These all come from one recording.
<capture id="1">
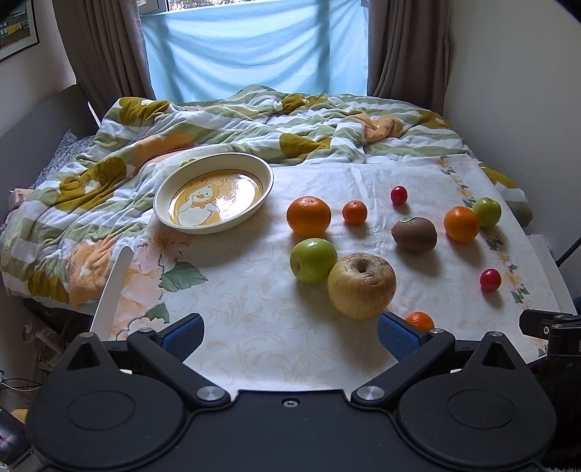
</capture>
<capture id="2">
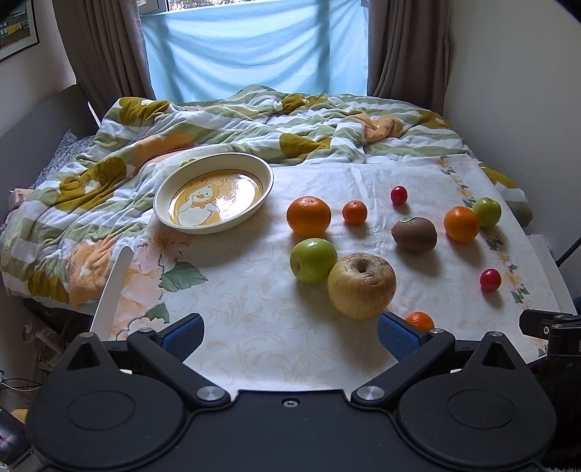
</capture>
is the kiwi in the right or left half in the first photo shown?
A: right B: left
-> A
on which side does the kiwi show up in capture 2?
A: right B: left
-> A
